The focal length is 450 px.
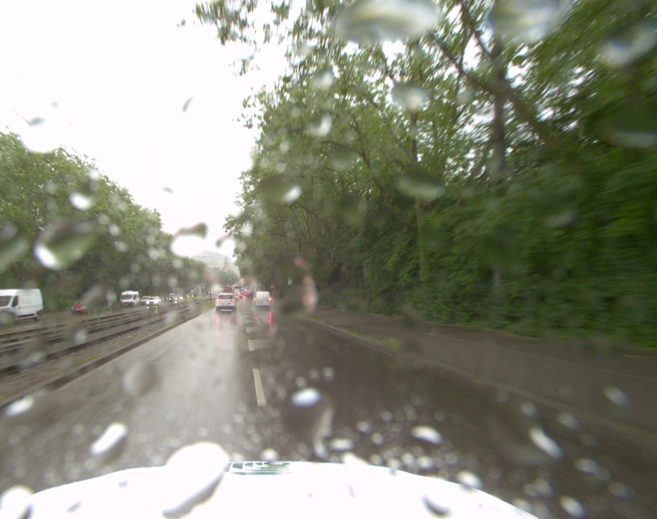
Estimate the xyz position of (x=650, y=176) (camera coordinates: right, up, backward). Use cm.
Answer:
(544, 138, -906)

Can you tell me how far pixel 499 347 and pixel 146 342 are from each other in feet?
33.2

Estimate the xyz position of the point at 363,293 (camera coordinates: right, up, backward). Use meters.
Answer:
(2.14, -2.33, -31.38)

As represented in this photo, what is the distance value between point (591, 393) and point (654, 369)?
7.21 ft

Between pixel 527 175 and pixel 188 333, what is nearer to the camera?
pixel 527 175

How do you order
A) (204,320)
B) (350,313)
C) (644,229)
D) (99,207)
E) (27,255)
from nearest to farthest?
(644,229), (204,320), (350,313), (27,255), (99,207)

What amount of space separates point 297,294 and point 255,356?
5569cm

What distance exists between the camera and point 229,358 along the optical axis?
1017 cm

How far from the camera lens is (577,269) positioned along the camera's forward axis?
40.7ft

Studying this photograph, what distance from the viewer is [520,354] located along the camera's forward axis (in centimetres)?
996

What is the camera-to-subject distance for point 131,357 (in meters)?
10.4

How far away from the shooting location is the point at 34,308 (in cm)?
2972

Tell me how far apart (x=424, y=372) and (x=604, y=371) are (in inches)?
110

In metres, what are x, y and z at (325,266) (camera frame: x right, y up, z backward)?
(-0.57, -0.69, -39.32)

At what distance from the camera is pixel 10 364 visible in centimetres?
886

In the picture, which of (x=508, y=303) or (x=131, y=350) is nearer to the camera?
(x=131, y=350)

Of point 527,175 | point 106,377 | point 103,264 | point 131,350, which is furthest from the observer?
point 103,264

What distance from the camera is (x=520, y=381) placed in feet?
23.9

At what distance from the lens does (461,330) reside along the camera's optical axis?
15.2m

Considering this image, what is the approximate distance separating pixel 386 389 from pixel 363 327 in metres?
10.9

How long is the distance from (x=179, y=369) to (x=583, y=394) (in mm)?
6694

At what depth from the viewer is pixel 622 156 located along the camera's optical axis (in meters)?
11.4

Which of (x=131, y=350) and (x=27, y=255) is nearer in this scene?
(x=131, y=350)
